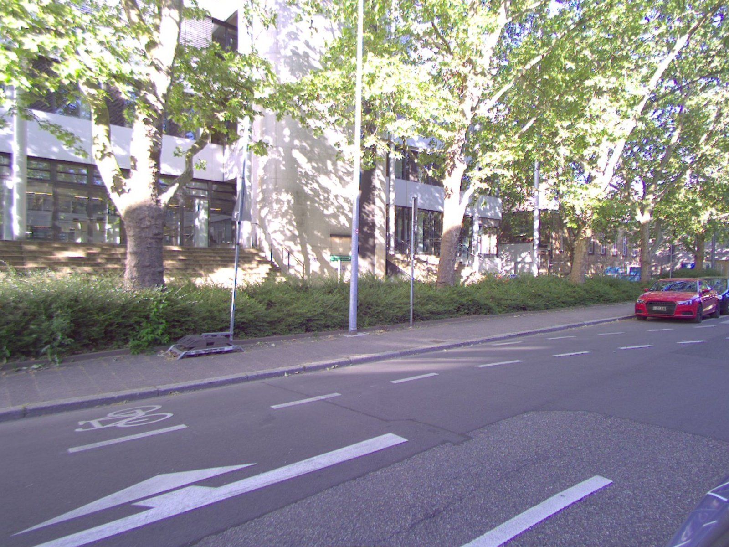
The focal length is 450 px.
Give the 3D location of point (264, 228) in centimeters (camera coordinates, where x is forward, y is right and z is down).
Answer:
(1882, -419, -182)

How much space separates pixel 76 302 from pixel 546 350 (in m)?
8.37

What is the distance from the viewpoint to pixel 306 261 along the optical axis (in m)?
19.1

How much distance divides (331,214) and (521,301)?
888 centimetres

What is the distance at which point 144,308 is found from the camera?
759cm

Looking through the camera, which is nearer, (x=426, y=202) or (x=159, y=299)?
(x=159, y=299)

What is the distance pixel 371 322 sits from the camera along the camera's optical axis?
433 inches

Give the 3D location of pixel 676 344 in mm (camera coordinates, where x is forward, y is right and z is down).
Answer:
(9621, 6570, 1431)

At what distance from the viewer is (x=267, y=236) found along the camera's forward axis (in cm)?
1880

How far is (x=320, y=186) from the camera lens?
19549 millimetres

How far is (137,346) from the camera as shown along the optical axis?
7448mm

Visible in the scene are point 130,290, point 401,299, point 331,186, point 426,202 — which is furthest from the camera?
point 426,202

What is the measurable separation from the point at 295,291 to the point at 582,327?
815 centimetres

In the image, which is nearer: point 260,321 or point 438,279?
point 260,321

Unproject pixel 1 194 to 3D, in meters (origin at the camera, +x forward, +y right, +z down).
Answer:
(16.36, -13.31, -2.78)

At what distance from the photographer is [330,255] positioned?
65.3 ft

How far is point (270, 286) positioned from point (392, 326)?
3131 mm

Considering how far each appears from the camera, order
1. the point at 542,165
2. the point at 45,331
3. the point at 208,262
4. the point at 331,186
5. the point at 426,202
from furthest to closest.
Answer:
the point at 426,202 → the point at 542,165 → the point at 331,186 → the point at 208,262 → the point at 45,331

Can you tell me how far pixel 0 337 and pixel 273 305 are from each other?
4.83 meters

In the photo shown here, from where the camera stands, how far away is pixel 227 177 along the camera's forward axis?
841 inches

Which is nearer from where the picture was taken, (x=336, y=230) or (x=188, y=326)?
(x=188, y=326)

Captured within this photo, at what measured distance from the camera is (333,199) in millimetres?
20021

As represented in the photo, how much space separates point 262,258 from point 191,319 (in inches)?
393
